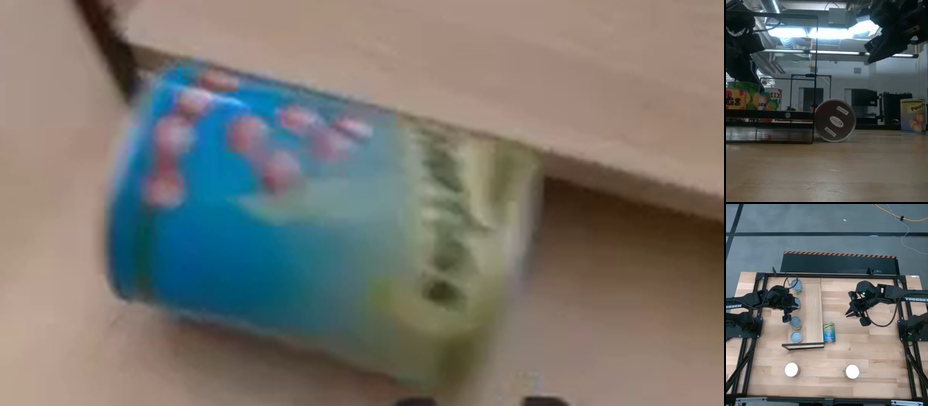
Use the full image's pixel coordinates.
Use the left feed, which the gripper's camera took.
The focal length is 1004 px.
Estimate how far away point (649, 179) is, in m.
0.266
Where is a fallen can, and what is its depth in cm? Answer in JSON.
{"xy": [315, 220], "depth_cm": 23.6}
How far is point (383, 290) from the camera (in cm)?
23.7
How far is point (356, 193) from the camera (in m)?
0.236
